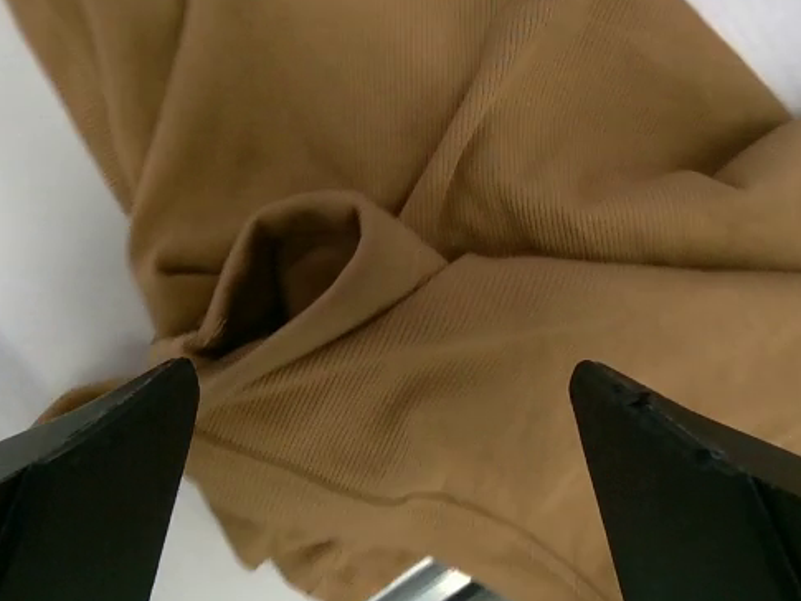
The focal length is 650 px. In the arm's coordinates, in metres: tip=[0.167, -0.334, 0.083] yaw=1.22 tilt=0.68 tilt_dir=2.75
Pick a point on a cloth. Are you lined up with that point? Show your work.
Cloth: pixel (430, 156)
Where the gripper would land if it went straight down: (386, 349)
Gap right in the picture ≈ 0.012 m
Gap up in the picture ≈ 0.054 m
Picture right, in the arm's axes = (cos(yaw), sin(yaw)) = (cos(1.22), sin(1.22)) = (0.344, 0.939)
Picture up, in the arm's axes = (-sin(yaw), cos(yaw)) = (-0.939, 0.344)
Move = gap right · picture right + gap up · picture up = 0.012 · (0.344, 0.939) + 0.054 · (-0.939, 0.344) = (-0.047, 0.030) m
Target = tip + move = (0.167, -0.334) + (-0.047, 0.030) = (0.120, -0.304) m
Distance to move = √((-0.047)² + 0.030²) = 0.056 m
Lined up (within 0.02 m)? 0.056 ≥ 0.02, so no
